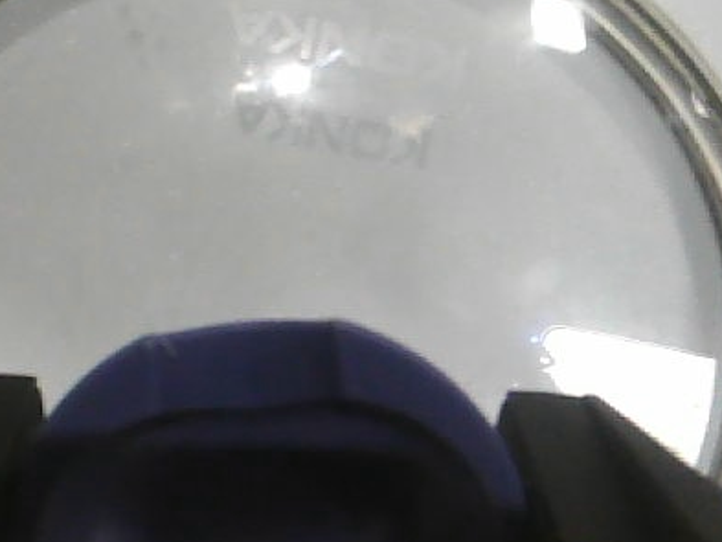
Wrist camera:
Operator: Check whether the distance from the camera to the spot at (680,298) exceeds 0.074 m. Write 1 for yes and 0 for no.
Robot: 1
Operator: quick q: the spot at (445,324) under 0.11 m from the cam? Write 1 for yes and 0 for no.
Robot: 0
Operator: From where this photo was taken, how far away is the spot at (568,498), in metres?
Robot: about 0.095 m
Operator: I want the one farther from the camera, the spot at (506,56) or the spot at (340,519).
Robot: the spot at (506,56)
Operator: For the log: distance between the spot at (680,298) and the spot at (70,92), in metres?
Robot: about 0.114 m
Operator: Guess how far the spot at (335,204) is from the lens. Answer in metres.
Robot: about 0.159 m
